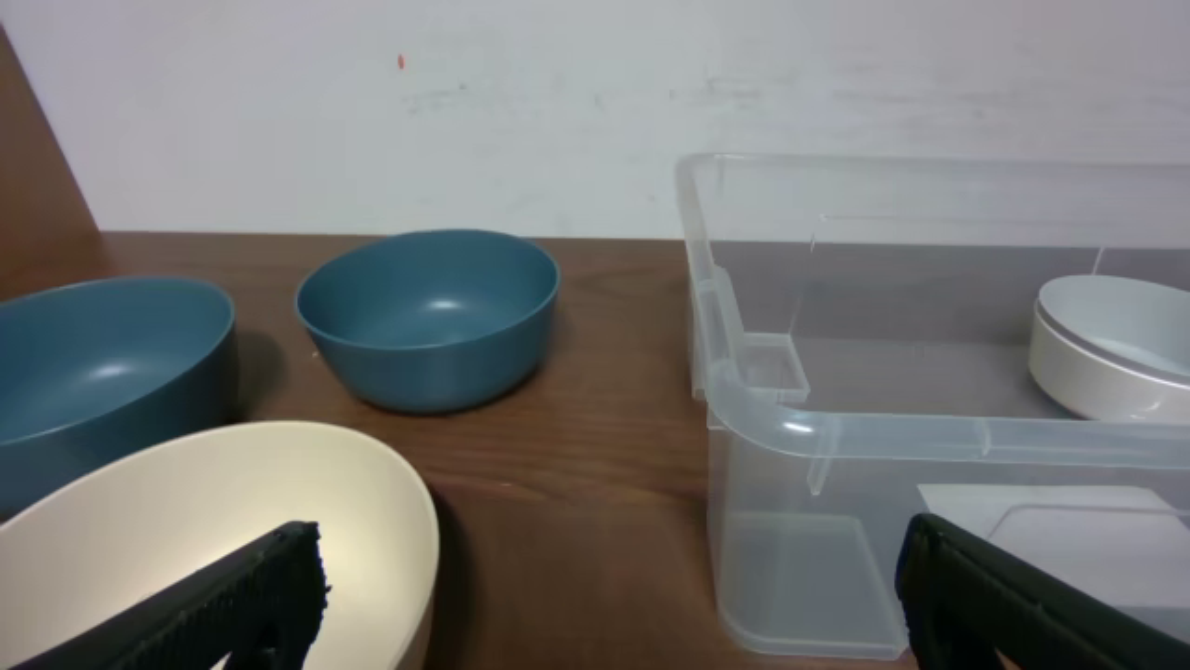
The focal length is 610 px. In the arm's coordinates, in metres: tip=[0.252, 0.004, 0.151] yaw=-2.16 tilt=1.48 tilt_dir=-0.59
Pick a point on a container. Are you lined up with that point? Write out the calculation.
Container: pixel (839, 438)
Spot straight below the gripper: below the picture
Gap right in the picture ≈ 0.068 m
Gap up in the picture ≈ 0.065 m
Picture right, in the arm's axes = (cos(yaw), sin(yaw)) = (cos(-2.16), sin(-2.16)) = (-0.556, -0.831)
Picture up, in the arm's axes = (-sin(yaw), cos(yaw)) = (0.831, -0.556)
Move = gap right * picture right + gap up * picture up = 0.068 * (-0.556, -0.831) + 0.065 * (0.831, -0.556) = (0.016, -0.093) m
Goal = tip + move = (0.252, 0.004) + (0.016, -0.093) = (0.268, -0.089) m
Distance to move = sqrt(0.016^2 + (-0.093)^2) = 0.094 m
Lined up (within 0.02 m)? 0.094 >= 0.02, so no
